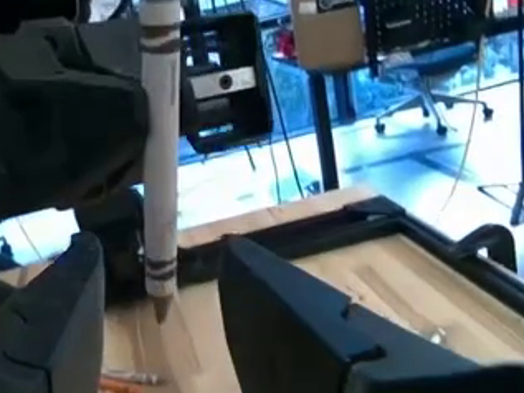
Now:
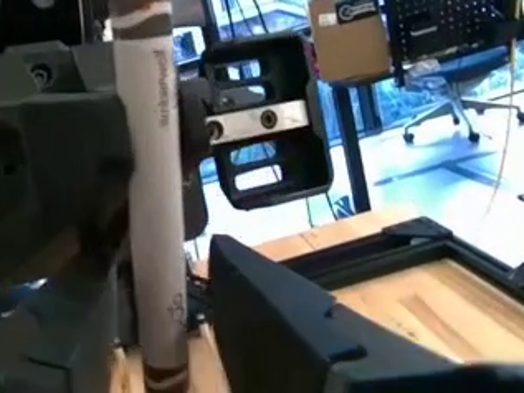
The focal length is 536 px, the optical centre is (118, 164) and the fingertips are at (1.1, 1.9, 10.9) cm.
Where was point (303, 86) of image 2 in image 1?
[253, 54]
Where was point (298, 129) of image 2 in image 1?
[247, 90]
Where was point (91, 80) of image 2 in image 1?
[101, 58]
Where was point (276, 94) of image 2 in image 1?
[231, 60]
